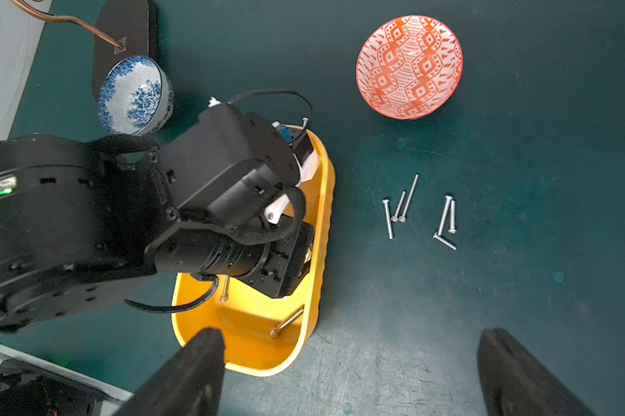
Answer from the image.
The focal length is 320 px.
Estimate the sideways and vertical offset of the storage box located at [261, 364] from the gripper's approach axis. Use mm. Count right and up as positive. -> [-89, -236]
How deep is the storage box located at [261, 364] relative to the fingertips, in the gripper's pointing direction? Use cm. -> 15.2
